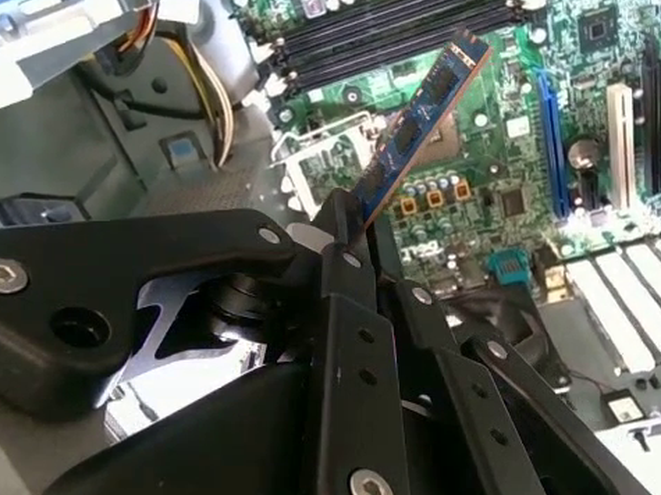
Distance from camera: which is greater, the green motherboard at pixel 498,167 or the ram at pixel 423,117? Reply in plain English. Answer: the green motherboard
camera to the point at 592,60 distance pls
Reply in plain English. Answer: It's about 32.5 cm away.
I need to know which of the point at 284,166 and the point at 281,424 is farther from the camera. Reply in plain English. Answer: The point at 284,166 lies farther out.
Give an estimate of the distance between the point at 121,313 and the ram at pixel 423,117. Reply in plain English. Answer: That's roughly 9.8 cm.
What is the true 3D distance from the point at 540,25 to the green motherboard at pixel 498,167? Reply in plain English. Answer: Best guess: 9.0 cm.
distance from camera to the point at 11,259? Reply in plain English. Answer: Depth: 7.5 cm.
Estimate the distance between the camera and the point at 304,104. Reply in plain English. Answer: Close to 34.1 cm.
